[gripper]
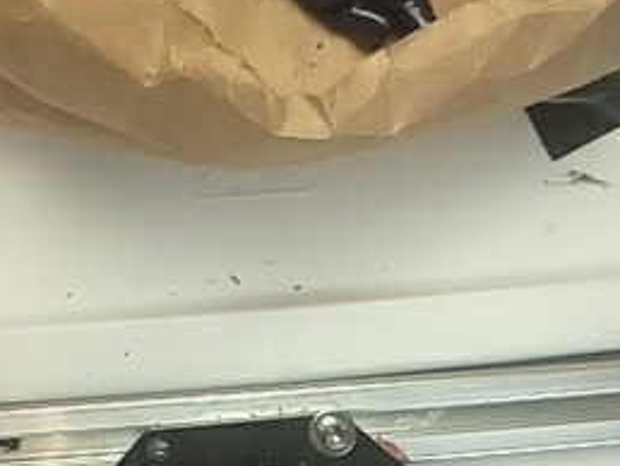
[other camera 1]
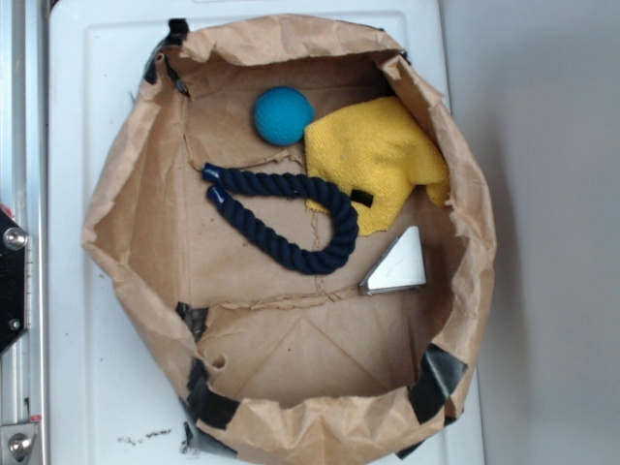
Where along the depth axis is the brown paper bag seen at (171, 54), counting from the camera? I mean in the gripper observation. 6.1 in
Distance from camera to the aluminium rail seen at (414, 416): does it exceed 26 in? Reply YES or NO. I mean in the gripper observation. NO
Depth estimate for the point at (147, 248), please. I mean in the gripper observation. 10.7 in
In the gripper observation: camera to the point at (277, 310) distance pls 10.9 in
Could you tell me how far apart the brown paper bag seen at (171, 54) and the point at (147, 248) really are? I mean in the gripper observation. 5.1 in
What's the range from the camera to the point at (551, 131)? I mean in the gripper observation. 11.5 in
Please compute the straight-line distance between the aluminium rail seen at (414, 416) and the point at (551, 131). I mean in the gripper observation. 4.3 in
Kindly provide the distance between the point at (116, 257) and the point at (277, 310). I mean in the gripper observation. 2.3 in
